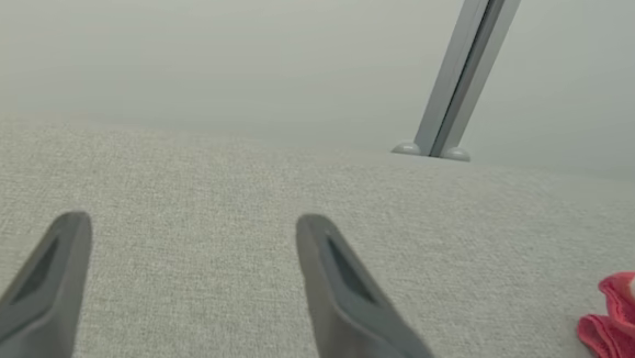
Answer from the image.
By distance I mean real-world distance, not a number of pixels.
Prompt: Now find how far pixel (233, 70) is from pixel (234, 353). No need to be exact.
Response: 21in

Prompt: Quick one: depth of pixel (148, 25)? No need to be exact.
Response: 26in

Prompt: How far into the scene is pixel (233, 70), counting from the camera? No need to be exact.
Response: 28in

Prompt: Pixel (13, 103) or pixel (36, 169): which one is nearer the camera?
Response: pixel (36, 169)

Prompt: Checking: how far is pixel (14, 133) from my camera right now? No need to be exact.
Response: 15in

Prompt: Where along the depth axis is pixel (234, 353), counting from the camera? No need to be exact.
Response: 9in

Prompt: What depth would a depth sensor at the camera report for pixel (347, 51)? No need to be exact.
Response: 28in

